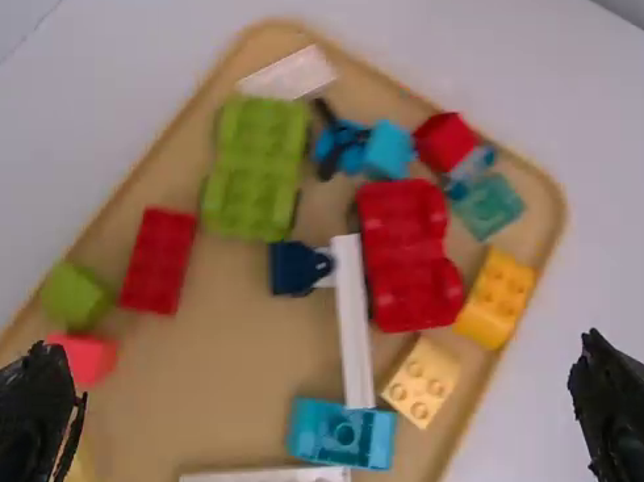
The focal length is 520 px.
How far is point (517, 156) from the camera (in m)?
0.373
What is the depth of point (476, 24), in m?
0.415
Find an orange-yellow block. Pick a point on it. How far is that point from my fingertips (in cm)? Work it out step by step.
Where the fingertips would meet: at (318, 373), depth ≈ 9.5 cm
Orange-yellow block: at (496, 298), depth ≈ 32.3 cm
Forward = object depth - fingertip depth = 32.3 - 9.5 = 22.8 cm
Right of the fingertips ≈ 11.3 cm
Down from the fingertips ≈ 3.6 cm
Distance = √(forward² + right² + down²) = √(22.8² + 11.3² + 3.6²) = 25.7 cm
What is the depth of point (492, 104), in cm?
39.4
